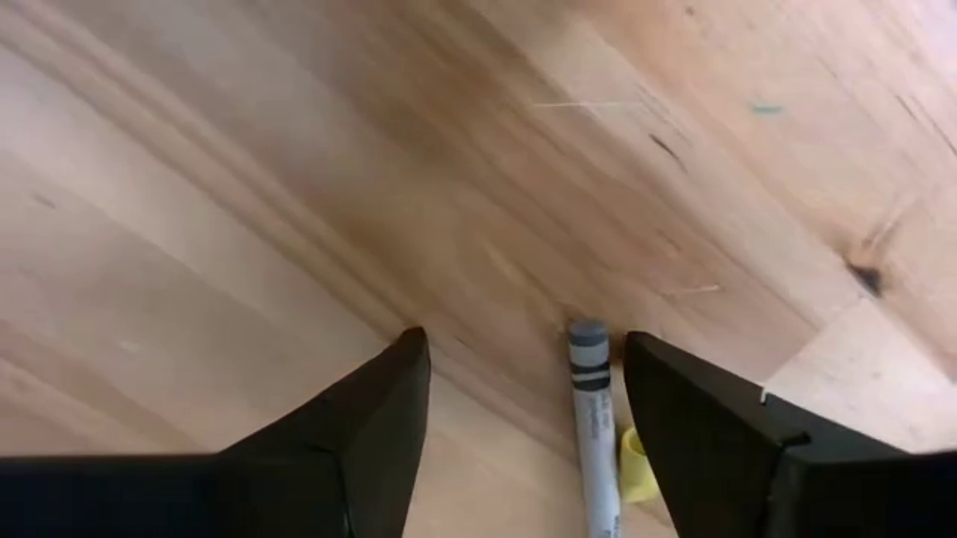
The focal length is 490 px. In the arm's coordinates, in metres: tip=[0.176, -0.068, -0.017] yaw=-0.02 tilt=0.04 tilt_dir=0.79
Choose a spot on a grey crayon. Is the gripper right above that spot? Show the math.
Grey crayon: at (592, 426)
Where the gripper would land: (534, 350)
Gap right in the image: about 0.013 m
Gap up in the image: about -0.018 m
Image right, in the arm's axes = (cos(yaw), sin(yaw)) = (cos(-0.02), sin(-0.02)) = (1.000, -0.020)
Image up, in the arm's axes = (-sin(yaw), cos(yaw)) = (0.020, 1.000)
Move = gap right * image right + gap up * image up = 0.013 * (1.000, -0.020) + (-0.018) * (0.020, 1.000) = (0.013, -0.018) m
New position = tip + move = (0.176, -0.068) + (0.013, -0.018) = (0.189, -0.086) m
Distance to move = sqrt(0.013^2 + (-0.018)^2) = 0.022 m
Lined up (within 0.02 m)? 0.022 >= 0.02, so no
